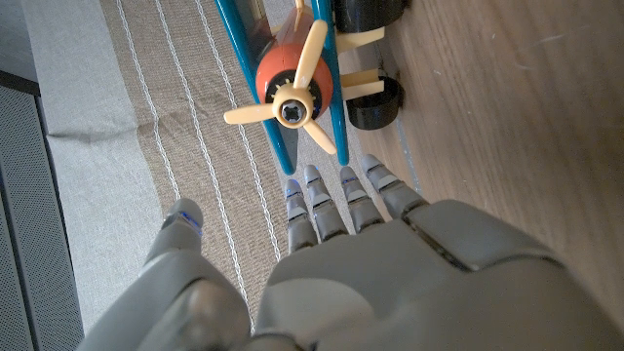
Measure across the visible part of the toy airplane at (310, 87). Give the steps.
Real size ≈ 16.2 cm
Opposite edges: (249, 87), (400, 87)
Apparent size = 400 - 249 = 151 px
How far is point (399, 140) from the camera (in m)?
0.287
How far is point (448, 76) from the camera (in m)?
0.161
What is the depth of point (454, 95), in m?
0.160
